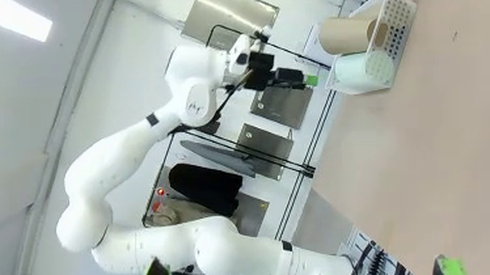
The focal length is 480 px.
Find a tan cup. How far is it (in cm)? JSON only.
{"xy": [342, 36], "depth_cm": 99.0}
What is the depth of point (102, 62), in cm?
423.0
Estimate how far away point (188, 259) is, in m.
1.026
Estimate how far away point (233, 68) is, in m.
1.040
